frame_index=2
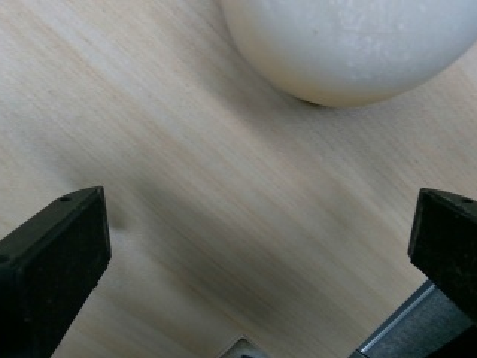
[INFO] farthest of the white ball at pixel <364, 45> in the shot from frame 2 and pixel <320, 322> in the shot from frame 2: pixel <320, 322> in the shot from frame 2
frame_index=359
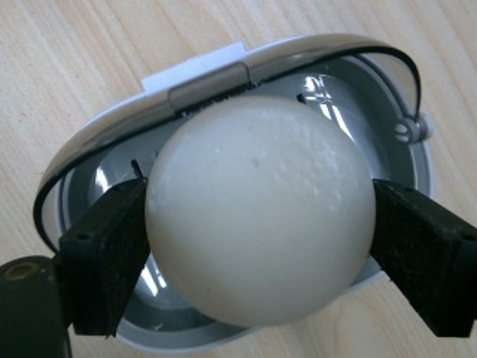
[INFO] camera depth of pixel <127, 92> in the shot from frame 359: 5.9 in
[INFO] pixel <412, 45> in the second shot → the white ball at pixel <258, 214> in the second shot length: 5.3 in
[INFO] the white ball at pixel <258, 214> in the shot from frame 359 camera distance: 3.0 in
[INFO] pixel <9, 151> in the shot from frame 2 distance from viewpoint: 4.0 in
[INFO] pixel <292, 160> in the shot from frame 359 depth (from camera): 3.0 in
